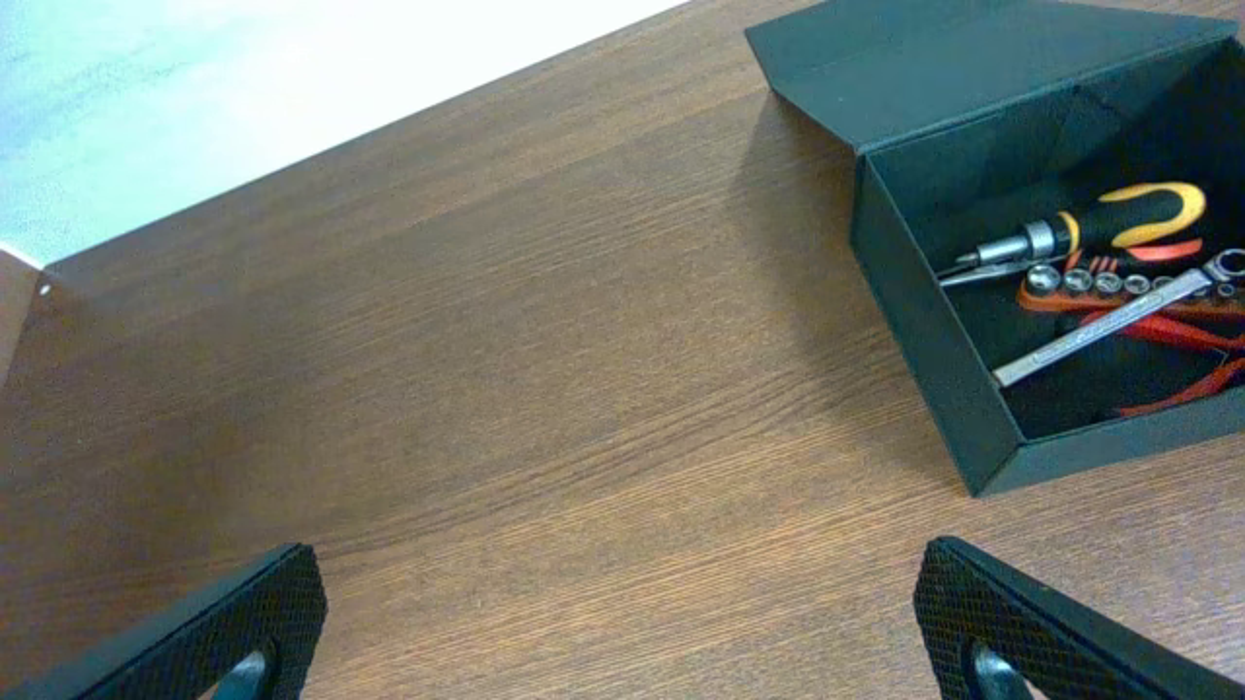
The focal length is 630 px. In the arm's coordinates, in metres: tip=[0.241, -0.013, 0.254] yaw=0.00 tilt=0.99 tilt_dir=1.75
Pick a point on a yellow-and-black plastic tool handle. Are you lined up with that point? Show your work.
Yellow-and-black plastic tool handle: at (1138, 214)
Where the gripper would land, going straight down: (752, 666)
Offset right in the image ≈ 0.227 m
Offset up in the image ≈ 0.212 m
Image right, in the arm's axes = (cos(yaw), sin(yaw)) = (cos(0.00), sin(0.00)) = (1.000, 0.000)
Image up, in the arm's axes = (-sin(yaw), cos(yaw)) = (0.000, 1.000)
Move = offset right · image right + offset up · image up = 0.227 · (1.000, 0.000) + 0.212 · (0.000, 1.000) = (0.227, 0.212) m
Target = tip + move = (0.241, -0.013) + (0.227, 0.212) = (0.468, 0.199) m
Length of the move = √(0.227² + 0.212²) = 0.311 m
Lined up (within 0.02 m)? 0.311 ≥ 0.02, so no
